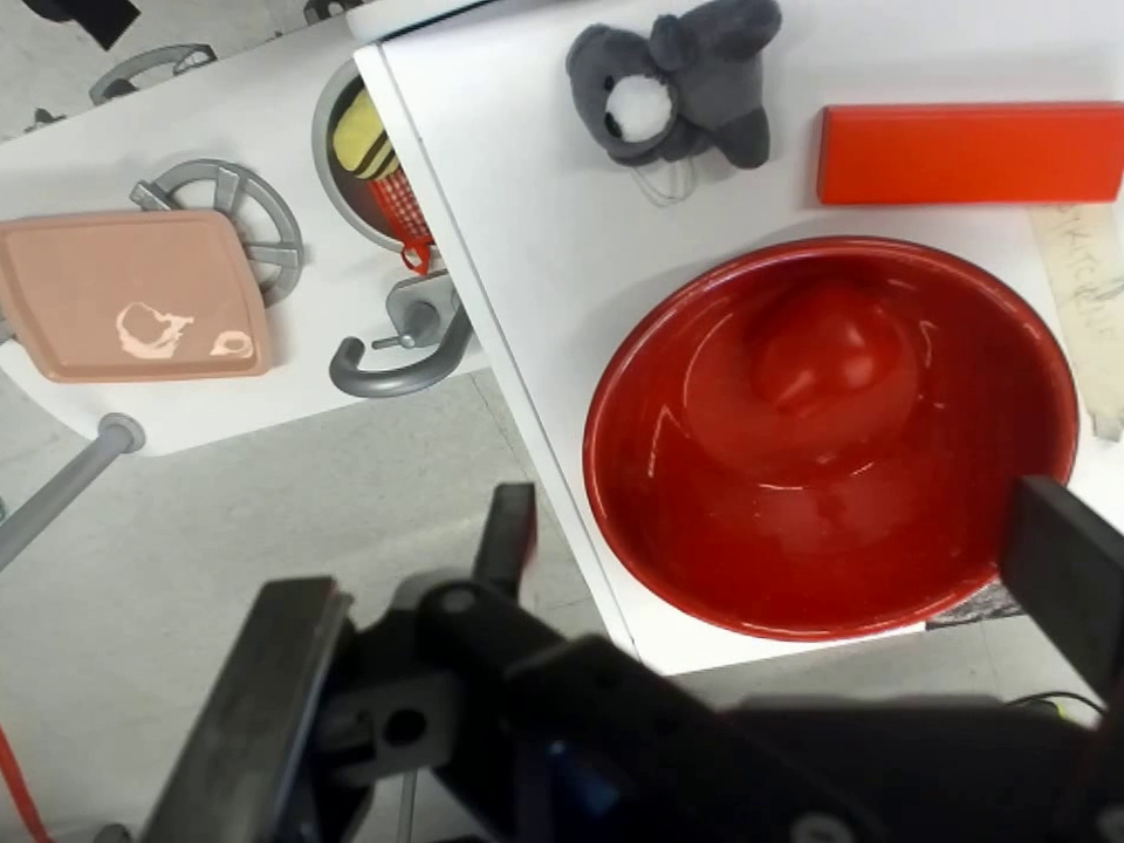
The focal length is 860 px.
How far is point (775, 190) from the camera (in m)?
0.289
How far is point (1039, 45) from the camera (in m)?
0.262
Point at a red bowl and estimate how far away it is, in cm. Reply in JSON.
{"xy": [807, 574], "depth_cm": 32.6}
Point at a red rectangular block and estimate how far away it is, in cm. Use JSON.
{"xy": [977, 153], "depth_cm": 26.6}
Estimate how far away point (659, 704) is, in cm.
8.7
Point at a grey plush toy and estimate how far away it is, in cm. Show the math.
Position in the image: (680, 82)
Edge pixels: (569, 84), (761, 84)
Size in pixels = 761 - 569 = 192 px
Physical size ≈ 5.6 cm
Depth = focal length × physical size / size in pixels = 860 × 5.6 / 192 = 25.1 cm
